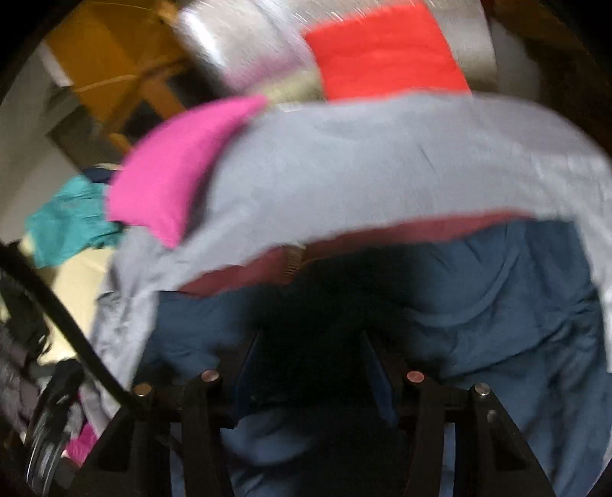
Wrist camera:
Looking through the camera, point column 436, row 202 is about 23.0 cm away.
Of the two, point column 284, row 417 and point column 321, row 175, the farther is point column 321, row 175.
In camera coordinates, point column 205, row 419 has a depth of 5.3 cm.
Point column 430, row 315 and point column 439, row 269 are 2.6 cm apart.
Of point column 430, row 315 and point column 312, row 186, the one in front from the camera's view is point column 430, row 315.
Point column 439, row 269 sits 11.5 cm from the camera.
